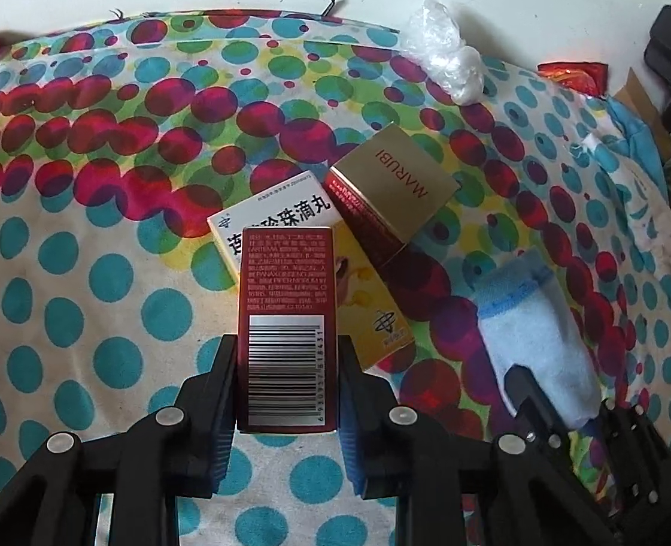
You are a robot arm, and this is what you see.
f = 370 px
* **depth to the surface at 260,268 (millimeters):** 104
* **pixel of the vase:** Vase not visible.
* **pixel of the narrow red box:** 287,319
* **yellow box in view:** Yep.
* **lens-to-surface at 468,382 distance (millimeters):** 177
